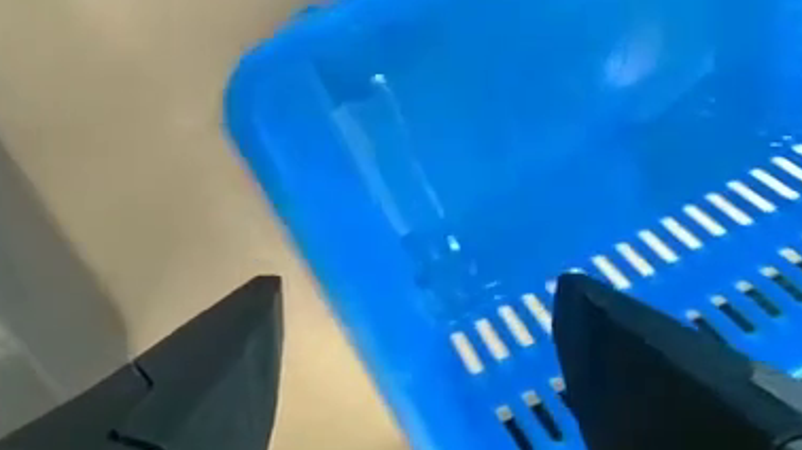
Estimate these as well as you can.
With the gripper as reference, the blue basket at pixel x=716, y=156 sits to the right.
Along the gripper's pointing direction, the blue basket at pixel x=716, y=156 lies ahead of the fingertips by 8.6 centimeters.
